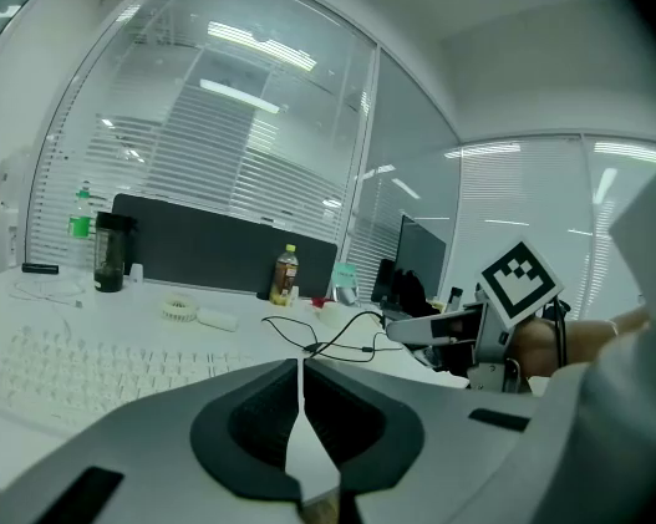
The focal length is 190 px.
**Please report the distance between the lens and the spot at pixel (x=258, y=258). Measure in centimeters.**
60.2 centimeters

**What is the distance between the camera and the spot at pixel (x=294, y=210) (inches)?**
28.6 inches

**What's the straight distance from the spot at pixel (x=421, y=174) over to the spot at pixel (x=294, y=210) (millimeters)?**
984 millimeters

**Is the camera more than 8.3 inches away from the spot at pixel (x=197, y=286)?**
yes

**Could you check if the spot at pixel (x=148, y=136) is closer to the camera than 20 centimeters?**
no

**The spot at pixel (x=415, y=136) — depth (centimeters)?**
111.8 centimeters

